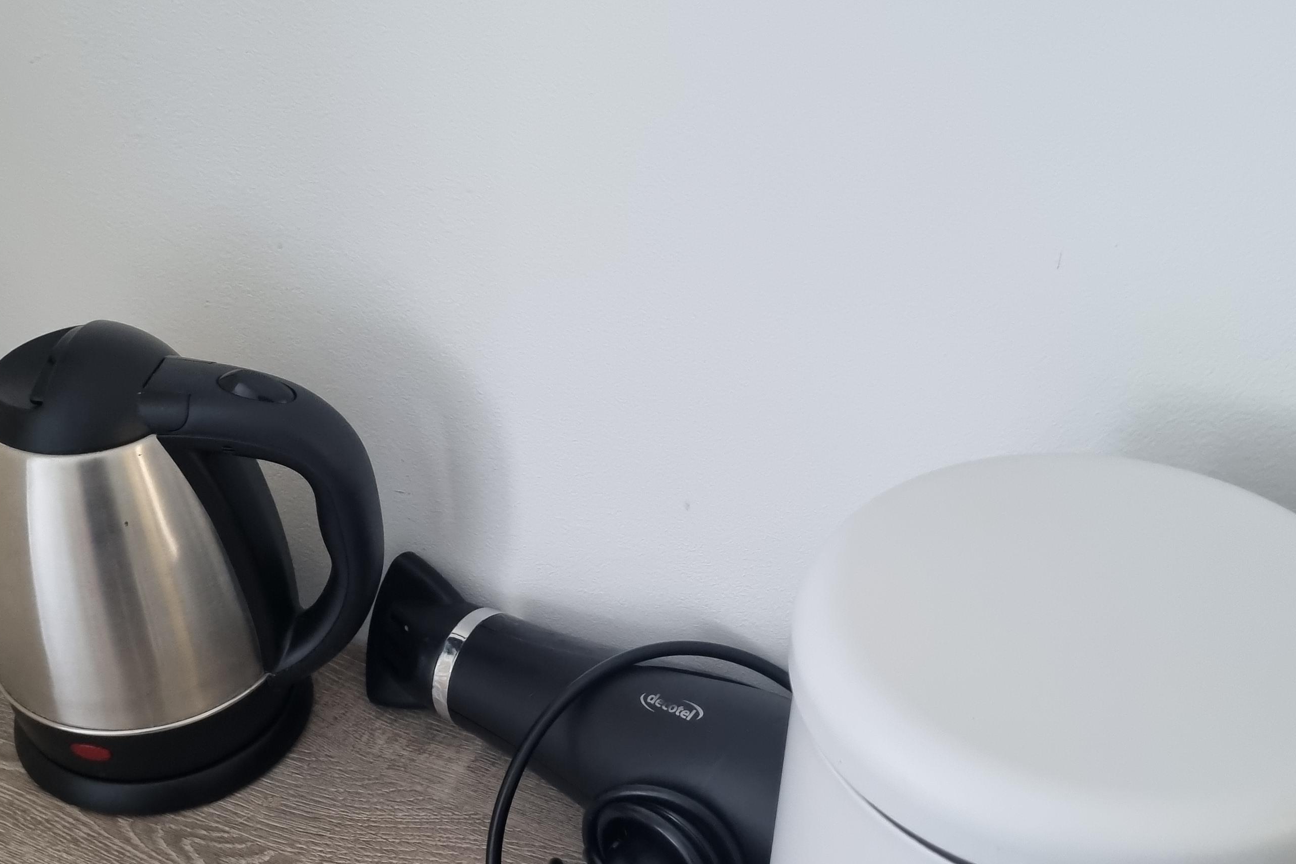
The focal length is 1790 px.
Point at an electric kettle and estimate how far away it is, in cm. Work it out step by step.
Pixel: (151, 560)
Endpoints: (99, 320), (204, 803)
Size in the image = √((204 - 99)² + (803 - 320)²) = 494 px
True size ≈ 19.7 cm
Depth = focal length × true size / size in the image = 1790 × 19.7 / 494 = 71.4 cm
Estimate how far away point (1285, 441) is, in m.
0.62
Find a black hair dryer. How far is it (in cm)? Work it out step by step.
Pixel: (599, 726)
Endpoints: (372, 616), (777, 791)
Size in the image = √((777 - 372)² + (791 - 616)²) = 441 px
True size ≈ 18.3 cm
Depth = focal length × true size / size in the image = 1790 × 18.3 / 441 = 74.3 cm
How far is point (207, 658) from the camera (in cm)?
73.4
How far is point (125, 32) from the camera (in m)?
0.75
